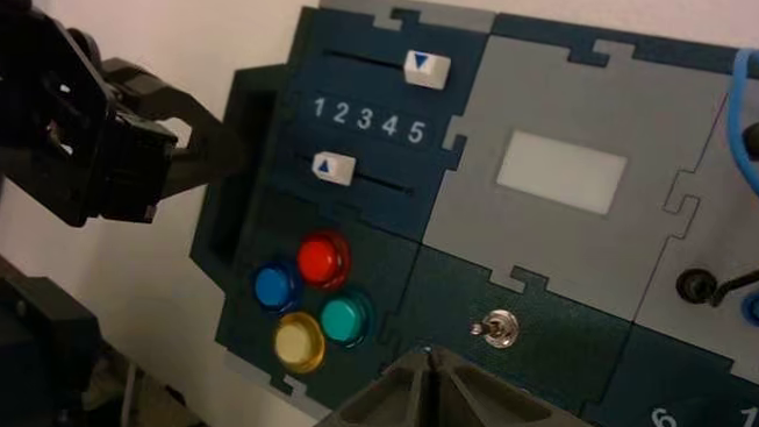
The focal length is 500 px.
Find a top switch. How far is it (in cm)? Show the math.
Location: (499, 331)
Edge pixels: (483, 318), (516, 338)
Size in pixels = √((516 - 483)² + (338 - 318)²) = 39 px
Physical size ≈ 1.7 cm
Depth = focal length · physical size / size in pixels = 500 · 1.7 / 39 = 21.8 cm
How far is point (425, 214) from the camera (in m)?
0.239
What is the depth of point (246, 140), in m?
0.290
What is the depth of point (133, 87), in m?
0.210
